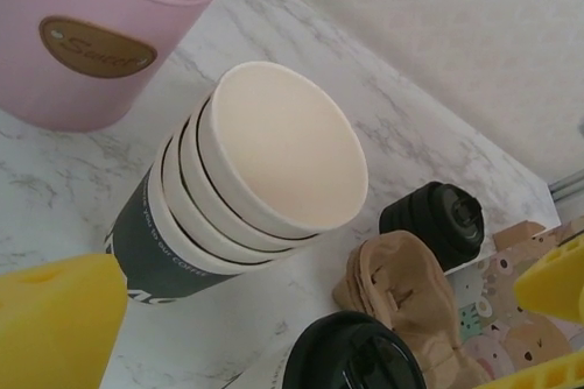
With the origin at the cream cups and x increasing to the right in the image, is the short black cylinder at (438, 221)'s x coordinate positive or negative?
Positive
Cropping steadily from the left border, which object starts losing pixels first: the cream cups or the short black cylinder at (438, 221)?
The cream cups
If you index the photo as a matrix with rows counted from the top, does the short black cylinder at (438, 221) sit in an earlier row than the cream cups?
No
Rebuilding this photo as paper cutout layers, should the short black cylinder at (438, 221) be placed in front of the cream cups?
No
